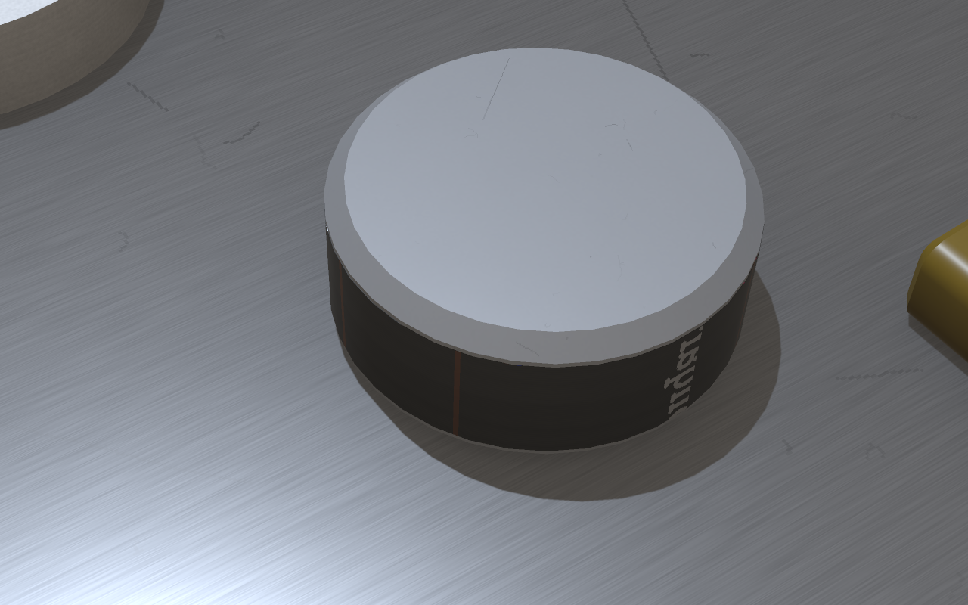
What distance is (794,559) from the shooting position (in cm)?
29.6

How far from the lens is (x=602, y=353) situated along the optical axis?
285 millimetres

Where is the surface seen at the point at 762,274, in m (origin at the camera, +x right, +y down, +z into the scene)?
(0.059, -0.006, 0.342)

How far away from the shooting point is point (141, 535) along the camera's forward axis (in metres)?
0.295

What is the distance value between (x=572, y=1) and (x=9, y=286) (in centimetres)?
15.5

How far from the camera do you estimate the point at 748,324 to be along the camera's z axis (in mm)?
333

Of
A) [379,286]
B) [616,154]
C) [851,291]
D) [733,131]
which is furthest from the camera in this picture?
[733,131]

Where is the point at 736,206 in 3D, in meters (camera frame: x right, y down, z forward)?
(0.048, -0.018, 0.306)

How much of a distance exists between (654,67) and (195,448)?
0.488 ft

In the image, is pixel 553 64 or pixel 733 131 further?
pixel 733 131

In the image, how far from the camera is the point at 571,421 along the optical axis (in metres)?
0.298

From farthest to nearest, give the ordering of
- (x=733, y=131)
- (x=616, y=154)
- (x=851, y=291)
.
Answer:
(x=733, y=131) → (x=851, y=291) → (x=616, y=154)

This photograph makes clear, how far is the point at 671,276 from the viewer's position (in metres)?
0.293

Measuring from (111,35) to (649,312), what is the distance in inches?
6.37

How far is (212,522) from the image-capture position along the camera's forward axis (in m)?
0.297

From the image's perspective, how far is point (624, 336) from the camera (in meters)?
0.286

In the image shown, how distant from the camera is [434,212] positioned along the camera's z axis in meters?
0.302

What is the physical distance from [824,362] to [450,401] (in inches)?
3.16

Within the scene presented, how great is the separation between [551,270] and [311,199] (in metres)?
0.079

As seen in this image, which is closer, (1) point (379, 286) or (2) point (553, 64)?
(1) point (379, 286)

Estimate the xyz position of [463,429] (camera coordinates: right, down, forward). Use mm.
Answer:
(-4, 24, 303)
